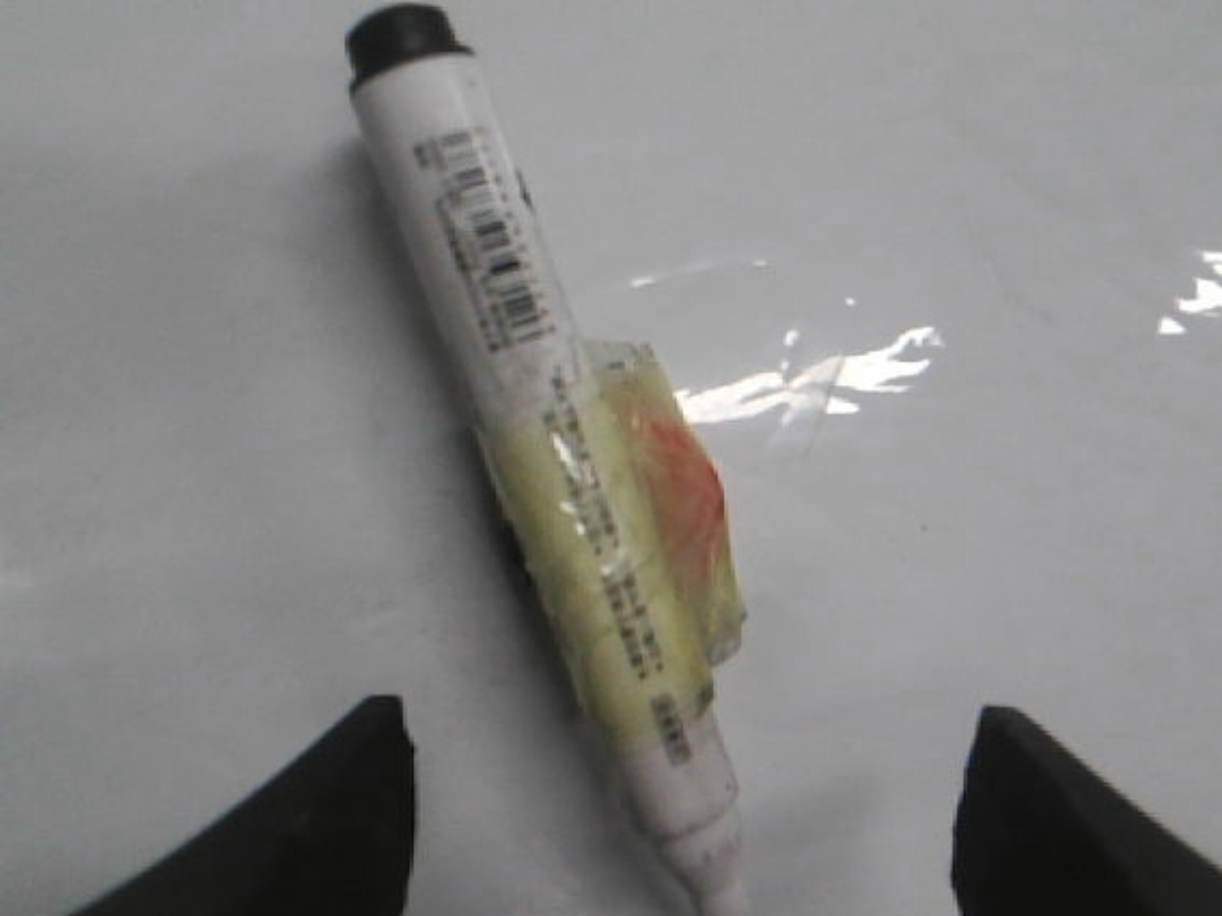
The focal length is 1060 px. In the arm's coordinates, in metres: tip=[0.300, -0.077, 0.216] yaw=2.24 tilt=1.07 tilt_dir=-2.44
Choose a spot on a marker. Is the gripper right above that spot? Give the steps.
Marker: pixel (557, 453)
Spot straight below the gripper: (690, 888)
Error right in the picture ≈ -0.016 m
Error up in the picture ≈ 0.036 m
Picture right, in the arm's axes = (cos(yaw), sin(yaw)) = (cos(2.24), sin(2.24)) = (-0.620, 0.784)
Picture up, in the arm's axes = (-sin(yaw), cos(yaw)) = (-0.784, -0.620)
Move = error right × picture right + error up × picture up = -0.016 × (-0.620, 0.784) + 0.036 × (-0.784, -0.620) = (-0.018, -0.035) m
New position = tip + move = (0.300, -0.077) + (-0.018, -0.035) = (0.282, -0.112) m
Distance to move = √((-0.018)² + (-0.035)²) = 0.039 m
Lined up (within 0.02 m)? 0.039 ≥ 0.02, so no
